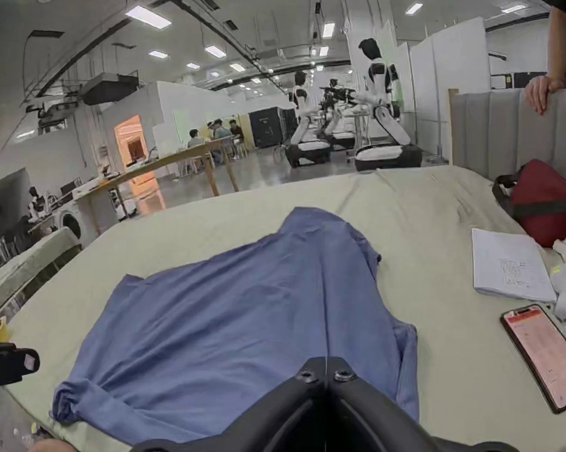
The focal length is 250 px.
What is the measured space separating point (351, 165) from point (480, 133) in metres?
2.85

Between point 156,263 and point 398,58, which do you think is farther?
point 398,58

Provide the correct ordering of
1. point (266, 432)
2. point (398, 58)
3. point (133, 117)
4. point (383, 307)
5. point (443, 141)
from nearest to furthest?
point (266, 432)
point (383, 307)
point (443, 141)
point (398, 58)
point (133, 117)

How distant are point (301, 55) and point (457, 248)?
8.48m

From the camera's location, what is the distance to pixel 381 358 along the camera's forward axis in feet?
0.78

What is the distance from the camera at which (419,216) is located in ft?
1.81

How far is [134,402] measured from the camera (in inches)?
9.64

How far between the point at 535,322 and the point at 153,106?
8133mm

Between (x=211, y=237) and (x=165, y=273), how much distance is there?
18.7cm

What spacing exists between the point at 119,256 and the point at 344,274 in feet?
2.72

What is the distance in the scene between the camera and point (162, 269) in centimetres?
60.1

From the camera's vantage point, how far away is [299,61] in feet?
22.76

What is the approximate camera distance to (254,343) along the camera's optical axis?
31.5cm

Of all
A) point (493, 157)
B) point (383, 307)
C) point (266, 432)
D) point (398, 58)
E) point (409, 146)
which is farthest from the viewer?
point (398, 58)

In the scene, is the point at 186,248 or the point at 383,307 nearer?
the point at 383,307

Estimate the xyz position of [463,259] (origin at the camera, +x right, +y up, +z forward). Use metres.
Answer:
(0.325, -0.054, 0.363)

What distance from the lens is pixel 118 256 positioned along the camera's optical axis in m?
0.82

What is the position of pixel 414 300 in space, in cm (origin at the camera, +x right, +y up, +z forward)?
(19.2, -10.8, 31.4)

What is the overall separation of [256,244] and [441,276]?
0.41 m

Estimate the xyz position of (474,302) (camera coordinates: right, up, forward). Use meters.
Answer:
(0.276, -0.107, 0.272)

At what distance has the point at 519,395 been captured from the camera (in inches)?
5.16

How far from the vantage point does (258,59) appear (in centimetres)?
690.5

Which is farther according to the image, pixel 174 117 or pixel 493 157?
pixel 174 117
